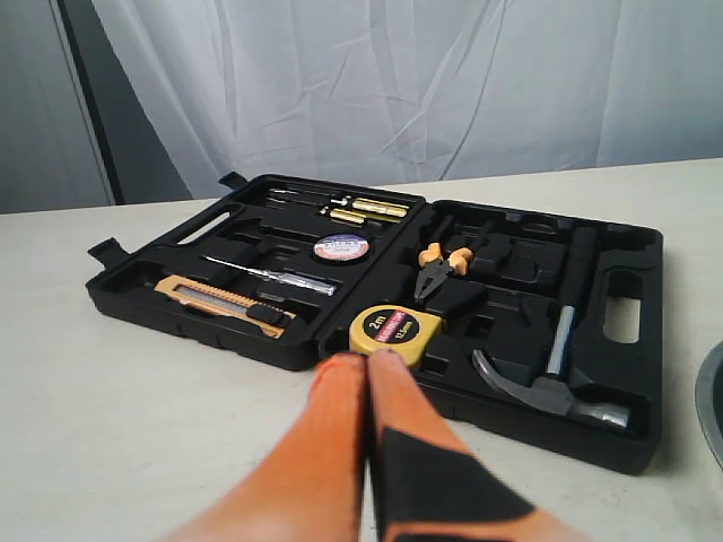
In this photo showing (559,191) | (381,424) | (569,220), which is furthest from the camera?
(559,191)

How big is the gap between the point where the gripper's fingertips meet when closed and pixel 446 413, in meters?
0.26

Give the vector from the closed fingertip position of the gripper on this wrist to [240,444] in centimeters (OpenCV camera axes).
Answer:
(-7.7, 9.3, 23.3)

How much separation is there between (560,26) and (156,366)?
2.009ft

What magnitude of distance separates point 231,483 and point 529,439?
18.0 centimetres

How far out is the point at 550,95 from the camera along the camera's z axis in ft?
2.44

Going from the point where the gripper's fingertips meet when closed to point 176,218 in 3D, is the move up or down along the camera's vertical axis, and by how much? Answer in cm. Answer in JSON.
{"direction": "up", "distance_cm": 6.3}

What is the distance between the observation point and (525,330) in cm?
39.5

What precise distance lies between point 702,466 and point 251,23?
60.7 cm

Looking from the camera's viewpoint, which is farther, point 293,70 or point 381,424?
point 293,70

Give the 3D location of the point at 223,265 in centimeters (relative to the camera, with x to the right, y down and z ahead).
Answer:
(-11.9, 1.8, 48.7)

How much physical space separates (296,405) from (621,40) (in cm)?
62.8

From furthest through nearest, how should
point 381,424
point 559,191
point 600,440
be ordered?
1. point 559,191
2. point 600,440
3. point 381,424

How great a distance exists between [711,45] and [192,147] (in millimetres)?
695

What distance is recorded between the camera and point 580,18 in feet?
2.29

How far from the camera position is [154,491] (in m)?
0.33

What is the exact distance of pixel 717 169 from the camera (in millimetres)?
697

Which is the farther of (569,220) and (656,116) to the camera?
(656,116)

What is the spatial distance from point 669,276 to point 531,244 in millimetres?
119

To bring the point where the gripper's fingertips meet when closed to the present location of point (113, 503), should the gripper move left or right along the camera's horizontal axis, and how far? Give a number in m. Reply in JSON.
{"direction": "left", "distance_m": 0.142}

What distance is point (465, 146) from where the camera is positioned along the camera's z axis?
76.9 cm

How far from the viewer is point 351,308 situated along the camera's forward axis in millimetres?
415

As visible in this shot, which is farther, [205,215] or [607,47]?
[607,47]

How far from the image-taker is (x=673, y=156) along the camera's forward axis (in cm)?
80.5

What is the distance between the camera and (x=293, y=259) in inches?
19.56

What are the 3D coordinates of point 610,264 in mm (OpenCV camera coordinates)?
(207, 16, 462)

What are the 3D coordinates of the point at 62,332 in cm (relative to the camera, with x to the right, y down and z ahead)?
(-24.5, 7.1, 46.3)
